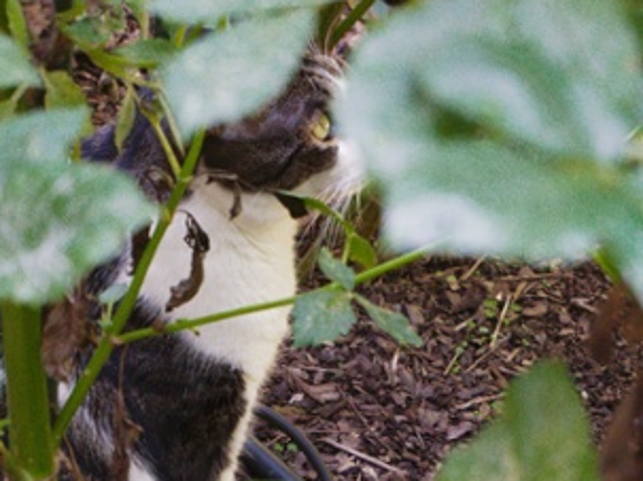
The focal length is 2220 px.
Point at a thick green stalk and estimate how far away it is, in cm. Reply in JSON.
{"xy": [28, 422], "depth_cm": 95.3}
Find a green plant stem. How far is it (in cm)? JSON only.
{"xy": [266, 306], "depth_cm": 98.3}
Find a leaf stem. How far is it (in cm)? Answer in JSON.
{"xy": [128, 295], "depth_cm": 98.6}
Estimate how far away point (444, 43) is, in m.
0.58
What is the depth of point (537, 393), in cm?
65.3
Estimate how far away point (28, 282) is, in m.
0.62
